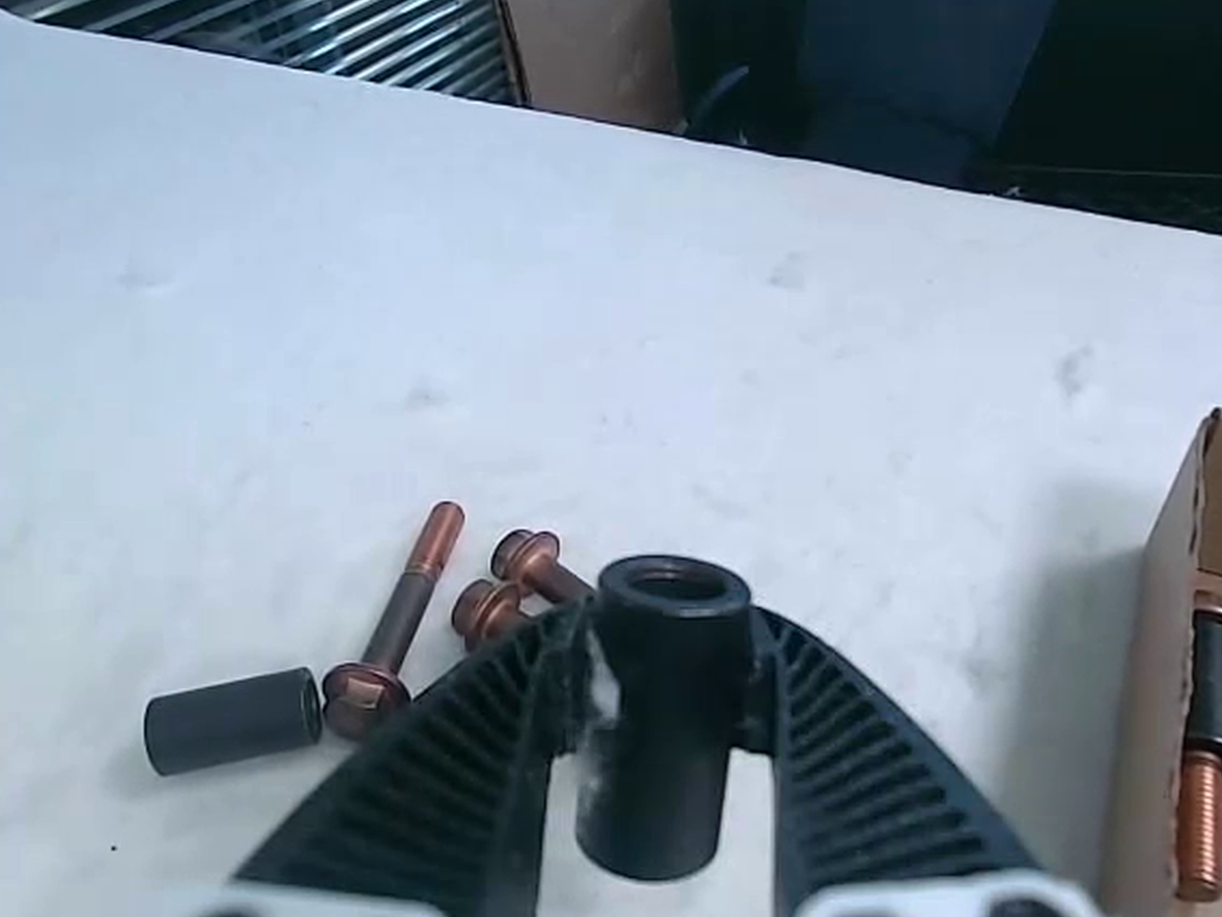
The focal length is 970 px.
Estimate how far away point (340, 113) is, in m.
0.490
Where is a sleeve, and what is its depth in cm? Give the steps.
Position in the image: (670, 698)
Edges: (657, 880), (678, 558)
Size in pixels = √((678 − 657)² + (880 − 558)²) = 323 px
Real size ≈ 4.4 cm
Depth = focal length × real size / size in pixels = 970 × 4.4 / 323 = 13.2 cm
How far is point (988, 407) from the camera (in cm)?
31.9
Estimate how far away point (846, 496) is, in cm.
28.7
